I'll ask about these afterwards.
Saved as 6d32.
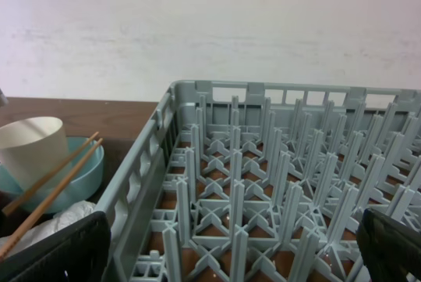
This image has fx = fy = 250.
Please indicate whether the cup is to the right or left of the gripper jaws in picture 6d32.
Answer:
left
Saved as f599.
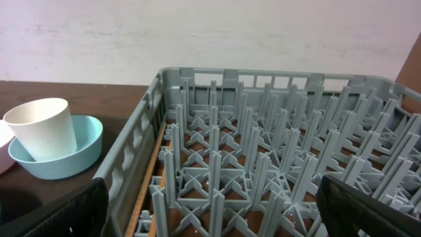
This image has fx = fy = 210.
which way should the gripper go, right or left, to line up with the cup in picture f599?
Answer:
left
